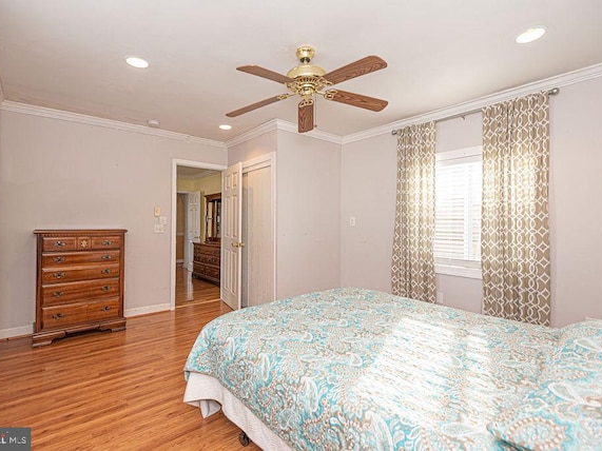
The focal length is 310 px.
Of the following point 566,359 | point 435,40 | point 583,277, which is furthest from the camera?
point 583,277

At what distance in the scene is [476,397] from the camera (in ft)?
3.58

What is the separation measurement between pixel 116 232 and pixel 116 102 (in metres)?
1.42

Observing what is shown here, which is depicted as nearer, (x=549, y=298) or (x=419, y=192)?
(x=549, y=298)

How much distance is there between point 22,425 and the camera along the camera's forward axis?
6.13 feet

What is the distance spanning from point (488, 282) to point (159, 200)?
412 cm

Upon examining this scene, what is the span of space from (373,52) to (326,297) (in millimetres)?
1934

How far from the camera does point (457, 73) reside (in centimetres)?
268

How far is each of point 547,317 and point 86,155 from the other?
5203 millimetres

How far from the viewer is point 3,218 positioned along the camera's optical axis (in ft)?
10.6

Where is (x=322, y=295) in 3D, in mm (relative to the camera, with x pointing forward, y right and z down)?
(2582, 174, 588)

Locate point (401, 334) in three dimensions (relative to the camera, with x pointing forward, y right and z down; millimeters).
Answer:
(1699, 548, 599)

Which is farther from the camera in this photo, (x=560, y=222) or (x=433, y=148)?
(x=433, y=148)

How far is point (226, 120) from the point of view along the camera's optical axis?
384 centimetres

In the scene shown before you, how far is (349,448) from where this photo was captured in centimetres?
103

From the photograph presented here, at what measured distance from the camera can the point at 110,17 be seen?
1923 mm

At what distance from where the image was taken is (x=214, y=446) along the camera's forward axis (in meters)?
1.73

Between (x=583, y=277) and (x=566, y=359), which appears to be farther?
(x=583, y=277)

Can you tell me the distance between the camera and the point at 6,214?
324 centimetres

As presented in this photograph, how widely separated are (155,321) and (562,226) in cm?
445

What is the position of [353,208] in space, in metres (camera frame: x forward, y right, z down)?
(4.50, 0.76, -0.25)

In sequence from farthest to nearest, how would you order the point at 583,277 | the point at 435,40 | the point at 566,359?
the point at 583,277, the point at 435,40, the point at 566,359

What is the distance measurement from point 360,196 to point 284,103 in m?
1.75
